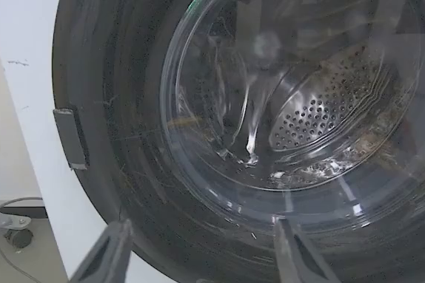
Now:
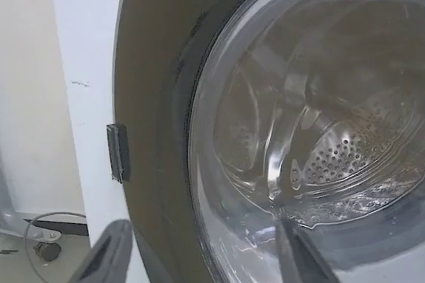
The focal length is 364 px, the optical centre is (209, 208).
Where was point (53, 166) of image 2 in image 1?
[14, 150]
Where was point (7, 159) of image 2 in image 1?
out of view
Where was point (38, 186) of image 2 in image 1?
[0, 172]
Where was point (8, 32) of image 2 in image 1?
out of view
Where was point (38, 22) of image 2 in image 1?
out of view
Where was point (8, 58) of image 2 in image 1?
out of view
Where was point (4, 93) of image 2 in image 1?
out of view
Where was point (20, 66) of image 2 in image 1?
out of view
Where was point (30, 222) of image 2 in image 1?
out of view
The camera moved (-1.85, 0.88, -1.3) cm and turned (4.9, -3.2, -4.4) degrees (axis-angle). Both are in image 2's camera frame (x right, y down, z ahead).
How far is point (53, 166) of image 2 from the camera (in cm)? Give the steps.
In image 1: (14, 150)
Lens distortion: small
With the camera's turn undone = (14, 150) rotated by (-4.9, 3.2, 4.4) degrees = (45, 169)
Disparity in x = 45 - 53 = -8 px, too small to triangulate
Depth by eye ≈ 105.0 cm
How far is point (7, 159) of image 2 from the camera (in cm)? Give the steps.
In image 1: out of view, so can't triangulate
Depth by eye ≈ 105.3 cm
